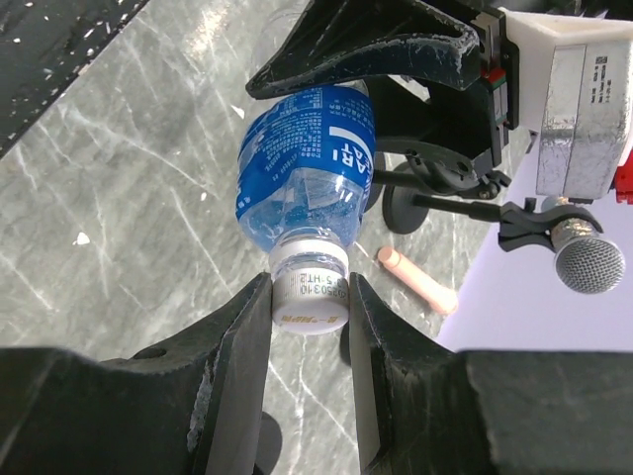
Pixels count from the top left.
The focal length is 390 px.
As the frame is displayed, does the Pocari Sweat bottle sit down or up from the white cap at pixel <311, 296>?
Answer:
up
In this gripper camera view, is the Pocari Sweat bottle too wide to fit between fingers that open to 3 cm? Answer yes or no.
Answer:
yes
